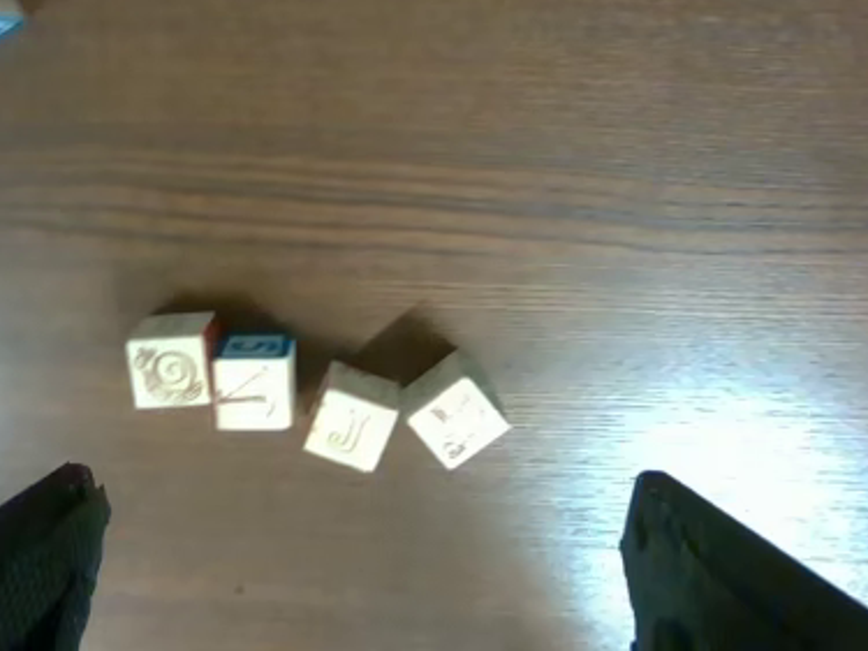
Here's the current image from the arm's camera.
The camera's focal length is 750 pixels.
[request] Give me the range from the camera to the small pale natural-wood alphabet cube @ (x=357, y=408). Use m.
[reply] 0.298
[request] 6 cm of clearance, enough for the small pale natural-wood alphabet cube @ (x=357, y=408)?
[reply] yep
